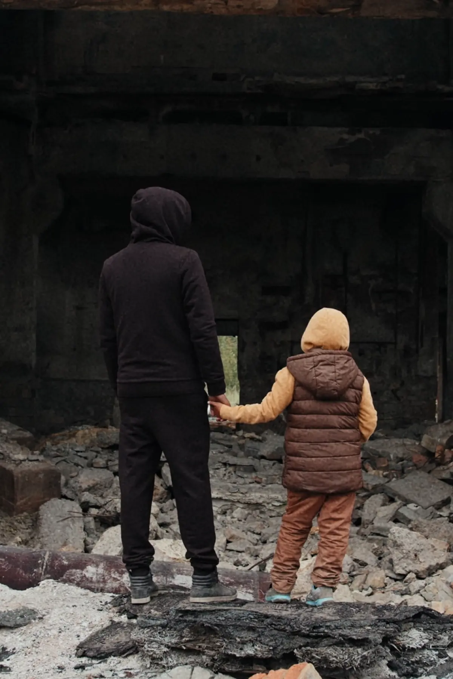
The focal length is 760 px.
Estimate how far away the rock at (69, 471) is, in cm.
867.2
